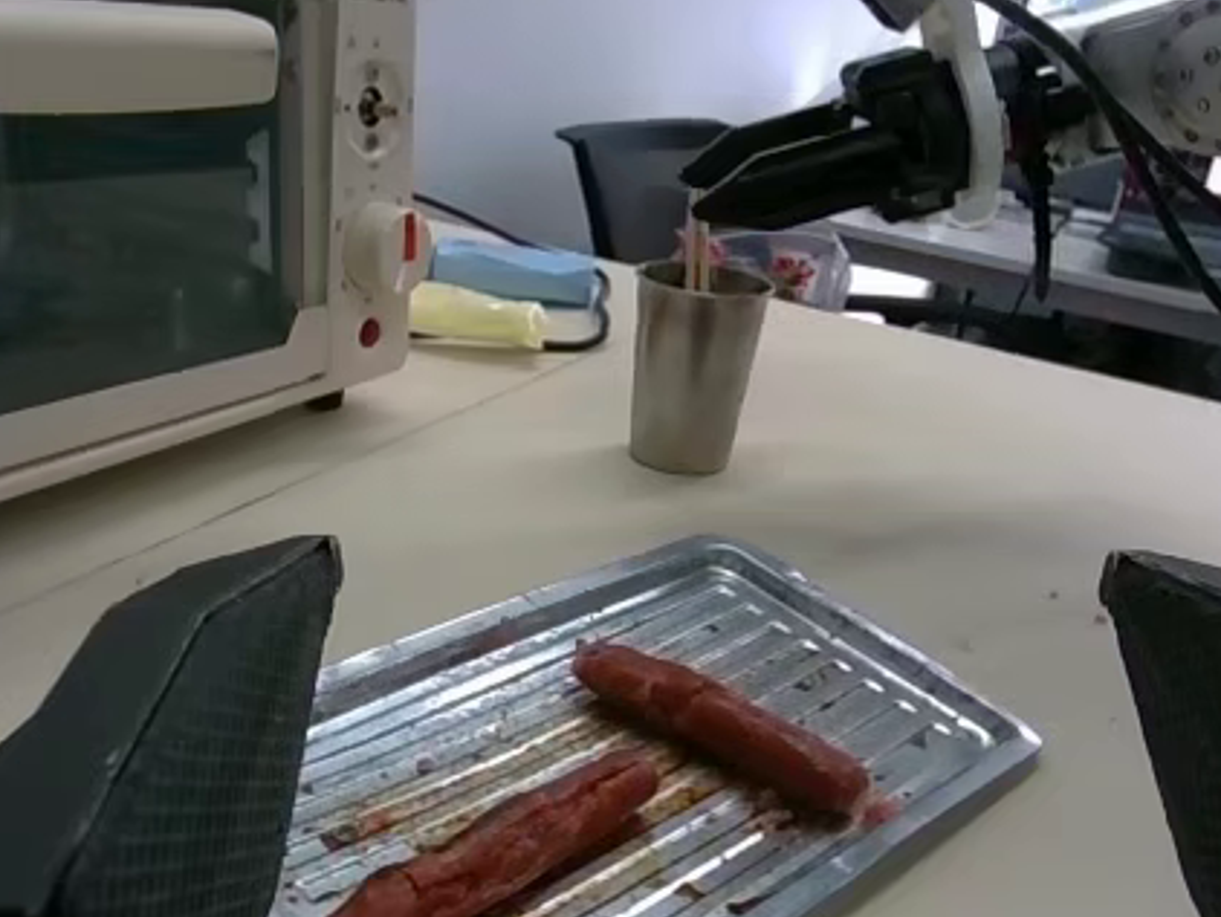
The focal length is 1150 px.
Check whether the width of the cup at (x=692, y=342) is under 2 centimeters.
no

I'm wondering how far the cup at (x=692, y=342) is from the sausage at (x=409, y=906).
around 31.2 centimeters

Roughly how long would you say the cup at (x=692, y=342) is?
around 8.4 centimeters

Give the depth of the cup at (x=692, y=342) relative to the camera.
around 49.7 centimeters

